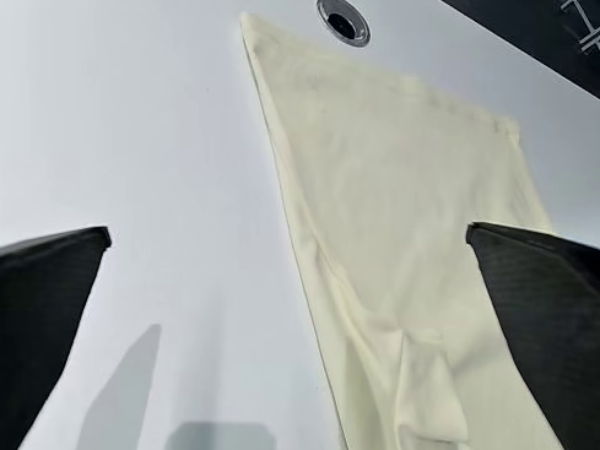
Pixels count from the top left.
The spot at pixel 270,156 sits 23.3 cm from the camera.
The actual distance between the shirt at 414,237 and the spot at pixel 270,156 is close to 11.5 cm.
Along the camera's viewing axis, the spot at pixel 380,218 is 25.3 cm out.
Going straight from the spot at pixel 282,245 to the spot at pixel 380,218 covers 8.0 cm.
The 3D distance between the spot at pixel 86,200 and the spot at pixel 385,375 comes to 17.4 cm.
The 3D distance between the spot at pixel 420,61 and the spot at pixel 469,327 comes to 26.2 cm.
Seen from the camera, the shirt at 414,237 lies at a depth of 26.0 cm.
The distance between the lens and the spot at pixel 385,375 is 20.1 cm.
